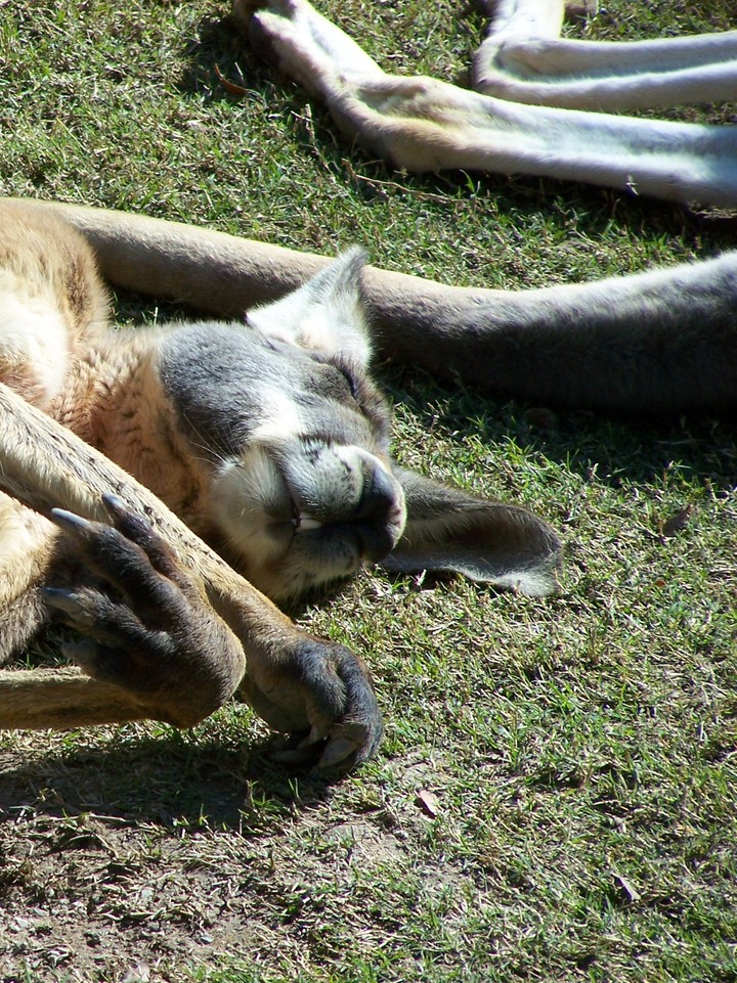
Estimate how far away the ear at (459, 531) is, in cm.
712.0
